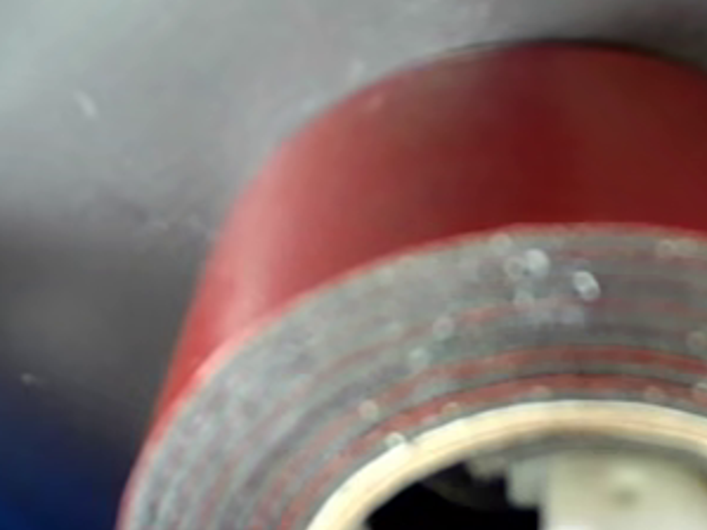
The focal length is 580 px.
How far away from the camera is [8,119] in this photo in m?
0.117

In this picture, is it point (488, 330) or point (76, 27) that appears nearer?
point (488, 330)

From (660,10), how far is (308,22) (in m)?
0.064

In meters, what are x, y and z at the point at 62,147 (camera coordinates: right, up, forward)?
(-0.056, 0.023, 0.118)

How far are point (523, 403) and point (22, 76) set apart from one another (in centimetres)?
10.7

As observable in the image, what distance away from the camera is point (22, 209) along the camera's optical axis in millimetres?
124

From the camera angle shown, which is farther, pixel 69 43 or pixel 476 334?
pixel 69 43

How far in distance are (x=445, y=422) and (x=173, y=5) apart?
86mm

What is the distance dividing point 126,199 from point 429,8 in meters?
0.070

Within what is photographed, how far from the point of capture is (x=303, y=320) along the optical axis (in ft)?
0.234

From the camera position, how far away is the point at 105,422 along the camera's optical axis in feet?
0.454

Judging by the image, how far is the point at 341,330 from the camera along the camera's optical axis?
7.1 cm

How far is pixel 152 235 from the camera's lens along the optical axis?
0.399 ft

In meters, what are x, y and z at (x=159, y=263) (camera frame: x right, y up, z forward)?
(-0.039, 0.001, 0.124)

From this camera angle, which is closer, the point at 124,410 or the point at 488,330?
the point at 488,330

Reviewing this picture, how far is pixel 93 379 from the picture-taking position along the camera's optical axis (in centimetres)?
13.5

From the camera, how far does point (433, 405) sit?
7.2 centimetres

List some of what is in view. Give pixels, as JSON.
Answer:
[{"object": "red roll", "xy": [516, 211]}]
